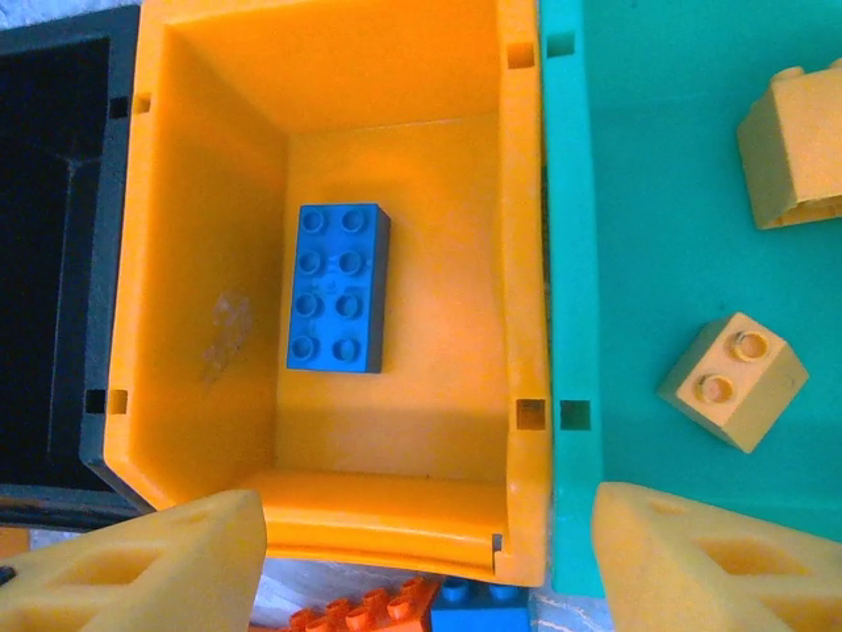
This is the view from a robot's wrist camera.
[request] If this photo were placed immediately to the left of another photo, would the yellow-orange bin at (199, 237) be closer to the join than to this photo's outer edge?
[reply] No
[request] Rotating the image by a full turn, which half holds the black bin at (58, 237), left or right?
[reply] Left
